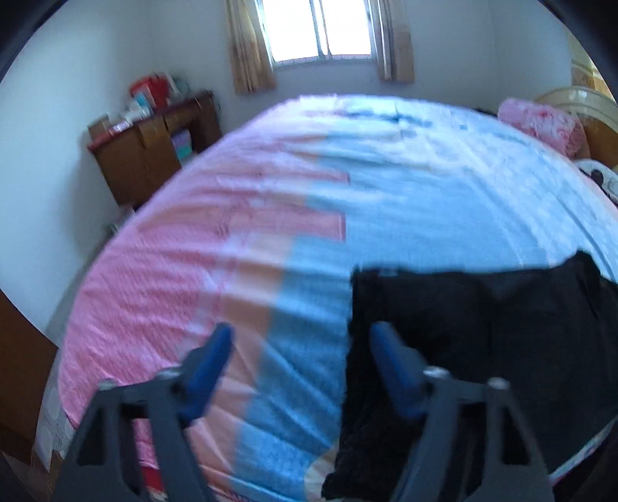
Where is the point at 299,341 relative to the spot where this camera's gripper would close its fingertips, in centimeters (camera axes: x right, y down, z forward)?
(-0.2, 2.2, 3.5)

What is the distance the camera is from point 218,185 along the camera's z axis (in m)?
0.309

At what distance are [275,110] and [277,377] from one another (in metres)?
1.072

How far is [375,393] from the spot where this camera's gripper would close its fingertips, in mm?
57

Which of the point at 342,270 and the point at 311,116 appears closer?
the point at 342,270

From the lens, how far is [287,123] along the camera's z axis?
0.516 metres

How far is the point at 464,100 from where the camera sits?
4.706 ft

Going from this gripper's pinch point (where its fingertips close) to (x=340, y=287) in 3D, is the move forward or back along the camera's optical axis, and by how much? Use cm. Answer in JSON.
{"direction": "forward", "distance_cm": 5.9}

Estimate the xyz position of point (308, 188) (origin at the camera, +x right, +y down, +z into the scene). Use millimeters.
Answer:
(9, -98, 295)

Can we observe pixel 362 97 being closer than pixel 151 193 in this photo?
Yes

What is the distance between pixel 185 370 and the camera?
0.236 ft

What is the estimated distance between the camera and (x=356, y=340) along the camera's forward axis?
12.5cm

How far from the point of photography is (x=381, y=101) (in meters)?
0.875

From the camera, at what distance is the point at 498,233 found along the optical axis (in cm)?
21.3

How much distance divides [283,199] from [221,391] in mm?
219

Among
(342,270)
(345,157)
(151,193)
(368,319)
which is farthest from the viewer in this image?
(151,193)

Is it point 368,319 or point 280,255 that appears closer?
point 368,319

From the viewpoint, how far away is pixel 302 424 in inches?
5.10

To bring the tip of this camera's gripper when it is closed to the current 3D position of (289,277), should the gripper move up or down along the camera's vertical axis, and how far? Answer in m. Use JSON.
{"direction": "up", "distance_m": 0.023}

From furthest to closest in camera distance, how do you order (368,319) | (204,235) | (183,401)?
(204,235)
(368,319)
(183,401)

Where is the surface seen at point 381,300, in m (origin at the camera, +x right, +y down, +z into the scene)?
(0.043, 0.020, 0.124)

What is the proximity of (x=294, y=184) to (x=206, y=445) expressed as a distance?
0.300m

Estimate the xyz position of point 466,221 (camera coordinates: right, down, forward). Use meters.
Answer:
(0.201, -0.051, 0.234)

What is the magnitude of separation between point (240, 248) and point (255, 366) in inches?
4.55

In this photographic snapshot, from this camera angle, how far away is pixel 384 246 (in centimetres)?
21.8

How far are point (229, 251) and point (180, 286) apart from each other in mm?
59

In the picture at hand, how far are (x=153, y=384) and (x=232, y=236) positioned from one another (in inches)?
7.49
